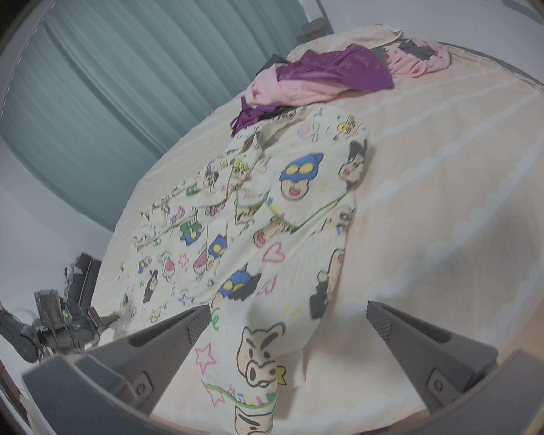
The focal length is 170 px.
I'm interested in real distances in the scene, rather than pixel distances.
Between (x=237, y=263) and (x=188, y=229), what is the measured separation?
0.15m

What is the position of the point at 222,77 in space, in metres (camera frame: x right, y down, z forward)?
(-0.423, -1.152, 1.116)

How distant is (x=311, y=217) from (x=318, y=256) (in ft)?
0.14

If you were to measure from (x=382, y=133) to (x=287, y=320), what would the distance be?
9.77 inches

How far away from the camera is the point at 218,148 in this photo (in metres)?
0.45

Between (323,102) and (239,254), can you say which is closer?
(239,254)

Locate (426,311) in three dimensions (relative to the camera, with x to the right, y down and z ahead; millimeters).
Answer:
(106, 65, 76)

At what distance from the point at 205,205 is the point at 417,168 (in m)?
0.31

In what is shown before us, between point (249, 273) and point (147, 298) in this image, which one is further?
point (147, 298)

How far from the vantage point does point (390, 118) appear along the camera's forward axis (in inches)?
7.59

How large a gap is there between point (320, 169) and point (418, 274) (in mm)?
127

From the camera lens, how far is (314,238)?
0.13 metres

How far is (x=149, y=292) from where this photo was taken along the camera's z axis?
24.4 cm

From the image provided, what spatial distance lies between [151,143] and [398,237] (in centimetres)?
188.9

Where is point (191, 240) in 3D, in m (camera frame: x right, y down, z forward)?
(-0.129, 0.035, 0.252)

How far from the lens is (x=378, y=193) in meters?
0.15

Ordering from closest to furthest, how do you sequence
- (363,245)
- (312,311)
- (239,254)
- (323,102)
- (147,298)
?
(312,311), (363,245), (239,254), (147,298), (323,102)

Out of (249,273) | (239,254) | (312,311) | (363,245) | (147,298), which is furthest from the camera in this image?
(147,298)

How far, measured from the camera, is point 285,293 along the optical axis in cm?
12.3

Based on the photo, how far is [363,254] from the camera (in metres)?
0.12

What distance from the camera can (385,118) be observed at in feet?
0.65

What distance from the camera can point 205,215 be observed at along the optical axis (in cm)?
27.0
